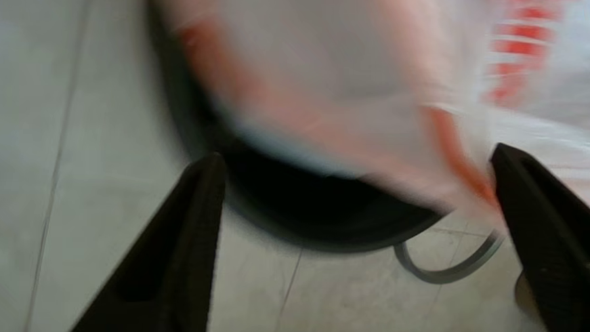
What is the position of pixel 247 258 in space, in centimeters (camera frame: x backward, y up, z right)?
(-57.8, -12.1, -6.2)

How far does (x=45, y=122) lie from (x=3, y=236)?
0.125m

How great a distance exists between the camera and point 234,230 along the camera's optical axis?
1.841ft

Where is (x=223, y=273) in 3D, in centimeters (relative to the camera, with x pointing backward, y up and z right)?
(-57.3, -13.9, -9.2)

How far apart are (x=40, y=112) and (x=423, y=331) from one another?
0.674 m

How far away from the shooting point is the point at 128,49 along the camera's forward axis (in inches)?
17.89

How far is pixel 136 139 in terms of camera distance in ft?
1.577

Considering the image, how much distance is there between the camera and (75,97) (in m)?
0.447

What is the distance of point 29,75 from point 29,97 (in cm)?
2.0

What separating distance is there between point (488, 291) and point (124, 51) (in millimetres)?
735

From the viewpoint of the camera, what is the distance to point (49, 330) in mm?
504

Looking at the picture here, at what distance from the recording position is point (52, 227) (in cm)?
47.4

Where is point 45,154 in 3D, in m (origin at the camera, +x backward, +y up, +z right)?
(-0.452, 0.011, -0.246)

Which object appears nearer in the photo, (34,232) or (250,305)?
(34,232)

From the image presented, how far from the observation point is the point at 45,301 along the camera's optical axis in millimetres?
493

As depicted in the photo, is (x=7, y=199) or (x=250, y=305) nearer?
(x=7, y=199)

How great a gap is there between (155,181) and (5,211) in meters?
0.143

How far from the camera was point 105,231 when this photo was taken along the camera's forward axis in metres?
0.496

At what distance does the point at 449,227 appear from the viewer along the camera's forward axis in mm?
720

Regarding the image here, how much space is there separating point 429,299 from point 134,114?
1.855 feet
